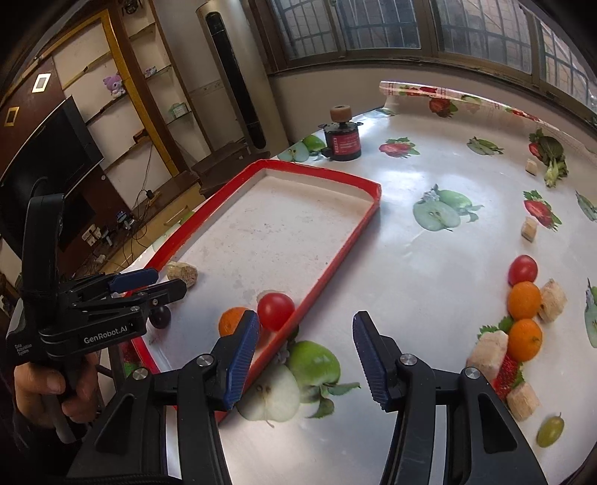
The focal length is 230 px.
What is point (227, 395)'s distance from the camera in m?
0.064

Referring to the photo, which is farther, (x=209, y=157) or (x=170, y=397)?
(x=209, y=157)

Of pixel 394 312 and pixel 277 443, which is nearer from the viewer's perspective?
pixel 277 443

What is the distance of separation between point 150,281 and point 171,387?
18.6cm

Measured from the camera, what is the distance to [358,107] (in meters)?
1.327

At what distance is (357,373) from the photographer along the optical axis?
155mm

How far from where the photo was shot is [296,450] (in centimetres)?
12.5

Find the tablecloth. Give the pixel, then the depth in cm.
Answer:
(410, 261), 20.6 cm

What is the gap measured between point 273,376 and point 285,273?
0.334ft

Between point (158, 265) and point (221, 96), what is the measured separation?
6.847 ft

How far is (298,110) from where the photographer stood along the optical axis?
1717 millimetres

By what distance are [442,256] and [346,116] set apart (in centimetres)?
24.8

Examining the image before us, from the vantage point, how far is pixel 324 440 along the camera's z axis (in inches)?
5.00

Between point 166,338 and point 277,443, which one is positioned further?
point 166,338

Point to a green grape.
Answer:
[549,431]

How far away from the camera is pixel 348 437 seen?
4.90 inches

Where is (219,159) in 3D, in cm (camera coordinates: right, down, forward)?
(-56.2, -64.6, 135.2)

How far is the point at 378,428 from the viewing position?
12.4cm

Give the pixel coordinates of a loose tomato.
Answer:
(523, 269)

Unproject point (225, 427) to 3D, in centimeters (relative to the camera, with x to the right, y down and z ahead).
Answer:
(-6.5, 14.1, 14.4)
